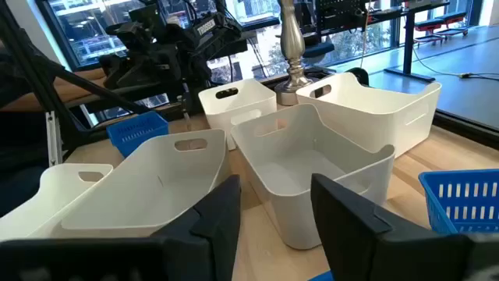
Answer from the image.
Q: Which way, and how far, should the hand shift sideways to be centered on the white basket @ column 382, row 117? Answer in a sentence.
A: The lateral move that lines the hand up with the white basket @ column 382, row 117 is 15.5 centimetres to the right.
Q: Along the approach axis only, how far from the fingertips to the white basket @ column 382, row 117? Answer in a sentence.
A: Along where the gripper points, the separation between its tips and the white basket @ column 382, row 117 is 21.5 centimetres.
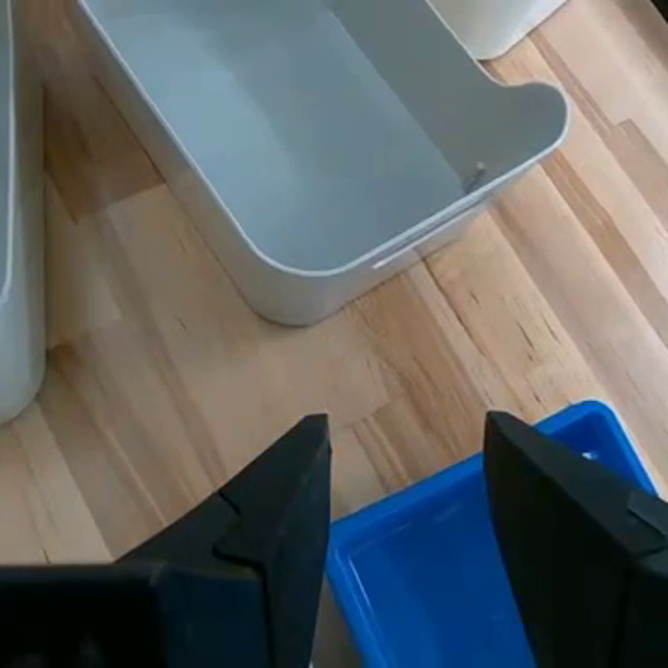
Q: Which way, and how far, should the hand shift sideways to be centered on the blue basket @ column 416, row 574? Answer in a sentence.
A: The lateral move that lines the hand up with the blue basket @ column 416, row 574 is 1.6 centimetres to the right.
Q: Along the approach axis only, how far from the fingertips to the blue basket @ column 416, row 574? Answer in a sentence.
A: Along where the gripper points, the separation between its tips and the blue basket @ column 416, row 574 is 9.7 centimetres.
